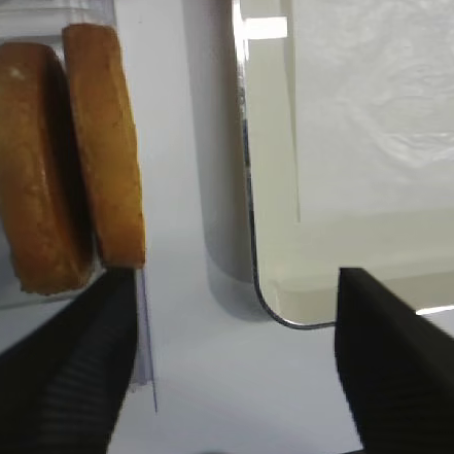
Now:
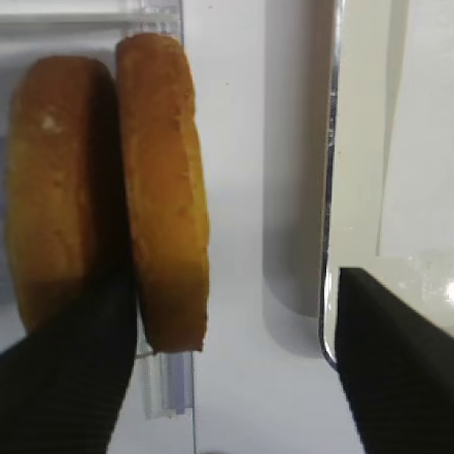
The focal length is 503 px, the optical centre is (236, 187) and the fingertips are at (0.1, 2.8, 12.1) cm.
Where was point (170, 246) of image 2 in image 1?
[107, 150]
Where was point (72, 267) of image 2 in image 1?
[37, 171]
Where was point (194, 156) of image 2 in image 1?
[121, 88]
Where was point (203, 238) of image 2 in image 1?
[132, 145]
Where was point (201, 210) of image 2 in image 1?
[128, 123]
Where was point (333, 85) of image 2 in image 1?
[239, 69]
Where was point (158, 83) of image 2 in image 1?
[93, 42]
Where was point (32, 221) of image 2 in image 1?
[5, 138]
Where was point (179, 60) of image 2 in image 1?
[109, 31]
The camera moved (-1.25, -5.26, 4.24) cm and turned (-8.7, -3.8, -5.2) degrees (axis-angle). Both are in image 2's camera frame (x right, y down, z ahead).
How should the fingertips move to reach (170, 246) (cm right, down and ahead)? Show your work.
Match in image 1: (107, 150)
Lens distortion: small
Without the rotation = (107, 150) rotated by (8.7, 3.8, 5.2) degrees = (147, 63)
Shift in y = 63 - 246 = -183 px
Pixels from centre = 63 - 187 = -124 px
Depth = (focal length × move down - pixels from centre × move ahead) / shift = (503 × (-5.26) - (-124) × 4.24) / (-183) = (-2645.78 - (-525.76)) / (-183) = -2120.02 / (-183) = 11.6 cm
Right of the camera = (x - centre x) × depth / focal length = (170 - 236) × 11.6 / 503 = -1.5 cm
Down from the camera = (y - centre y) × depth / focal length = (246 - 187) × 11.6 / 503 = 1.4 cm
Offset = (right, down, depth) - fingertips = (-1.5, 1.4, 11.6) - (0.1, 2.8, 12.1) = (-1.6, -1.4, -0.5) cm
Between the fingers? maybe
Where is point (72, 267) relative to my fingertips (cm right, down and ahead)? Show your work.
Match in image 1: (37, 171)
Lens distortion: small
Without the rotation = (37, 171) rotated by (8.7, 3.8, 5.2) degrees = (77, 78)
Shift in y = 78 - 267 = -189 px
Pixels from centre = 78 - 187 = -109 px
Depth = (focal length × move down - pixels from centre × move ahead) / shift = (503 × (-5.26) - (-109) × 4.24) / (-189) = (-2645.78 - (-462.16)) / (-189) = -2183.62 / (-189) = 11.6 cm
Right of the camera = (x - centre x) × depth / focal length = (72 - 236) × 11.6 / 503 = -3.8 cm
Down from the camera = (y - centre y) × depth / focal length = (267 - 187) × 11.6 / 503 = 1.8 cm
Offset = (right, down, depth) - fingertips = (-3.8, 1.8, 11.6) - (0.1, 2.8, 12.1) = (-3.9, -1.0, -0.5) cm
Between the fingers? maybe
